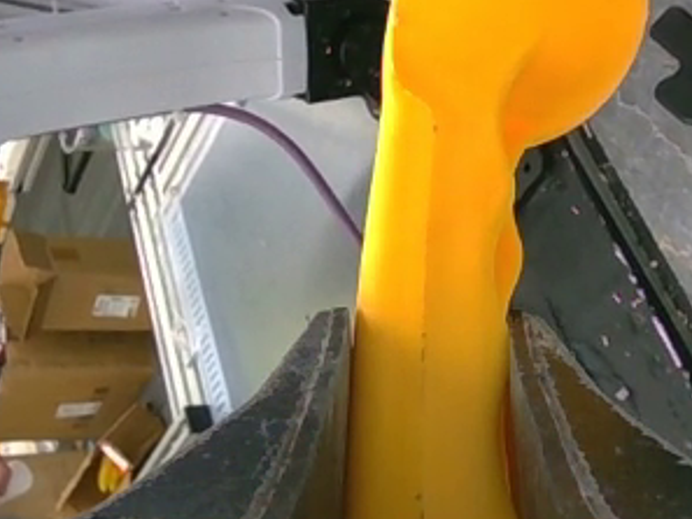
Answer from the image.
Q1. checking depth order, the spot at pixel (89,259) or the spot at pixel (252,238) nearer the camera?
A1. The spot at pixel (252,238)

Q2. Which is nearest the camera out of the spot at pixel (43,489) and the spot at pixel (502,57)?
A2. The spot at pixel (502,57)

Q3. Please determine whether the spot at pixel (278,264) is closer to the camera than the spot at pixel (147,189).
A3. Yep

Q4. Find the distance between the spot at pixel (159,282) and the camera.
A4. 113.3cm

